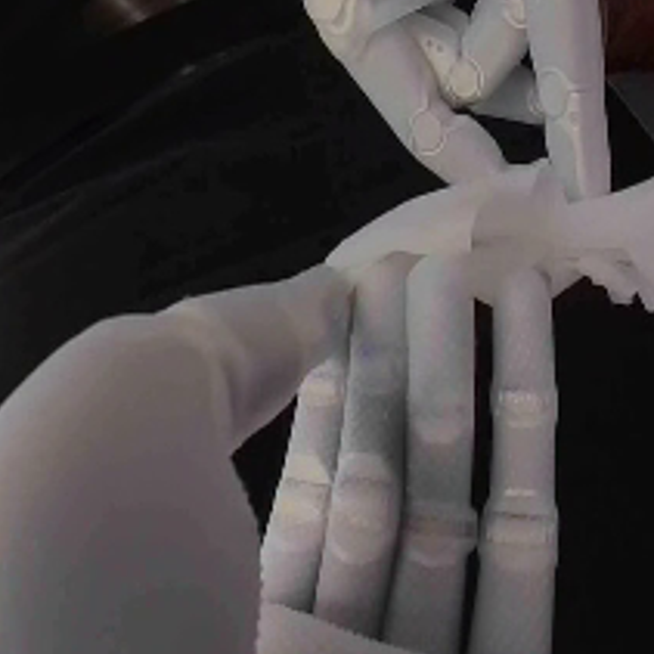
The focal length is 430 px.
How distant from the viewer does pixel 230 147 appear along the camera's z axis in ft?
2.791

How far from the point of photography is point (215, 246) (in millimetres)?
742

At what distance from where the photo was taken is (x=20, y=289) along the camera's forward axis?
0.873 meters

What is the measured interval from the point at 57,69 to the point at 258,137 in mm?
610

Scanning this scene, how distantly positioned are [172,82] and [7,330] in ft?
2.173

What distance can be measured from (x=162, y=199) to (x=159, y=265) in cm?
14.8

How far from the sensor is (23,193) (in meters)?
1.059

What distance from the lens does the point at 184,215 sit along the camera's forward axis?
2.627 feet

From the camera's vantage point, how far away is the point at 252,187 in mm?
784

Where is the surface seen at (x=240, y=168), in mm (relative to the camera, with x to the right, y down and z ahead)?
(-163, -255, 816)

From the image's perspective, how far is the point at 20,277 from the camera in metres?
0.896

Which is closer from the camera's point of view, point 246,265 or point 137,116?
point 246,265

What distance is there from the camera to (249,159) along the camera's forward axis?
2.689ft

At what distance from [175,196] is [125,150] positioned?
278 millimetres

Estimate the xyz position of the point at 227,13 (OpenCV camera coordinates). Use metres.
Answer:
(-0.210, -0.626, 0.938)

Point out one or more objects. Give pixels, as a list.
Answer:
- mask (568, 243)
